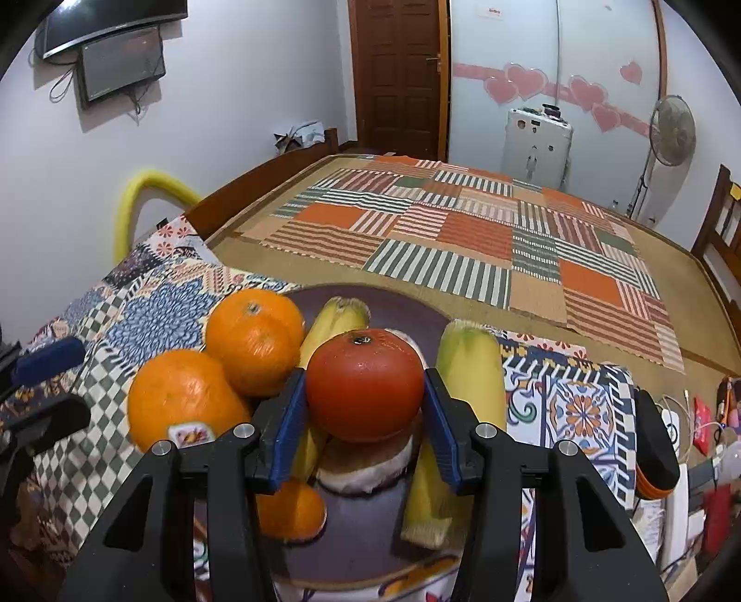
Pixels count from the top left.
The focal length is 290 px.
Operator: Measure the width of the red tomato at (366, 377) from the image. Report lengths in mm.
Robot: about 45 mm
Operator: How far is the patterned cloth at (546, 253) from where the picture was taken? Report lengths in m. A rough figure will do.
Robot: about 0.59 m
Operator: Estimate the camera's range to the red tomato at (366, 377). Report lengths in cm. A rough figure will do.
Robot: about 10 cm
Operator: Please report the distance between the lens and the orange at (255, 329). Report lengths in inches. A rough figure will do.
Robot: about 5 in
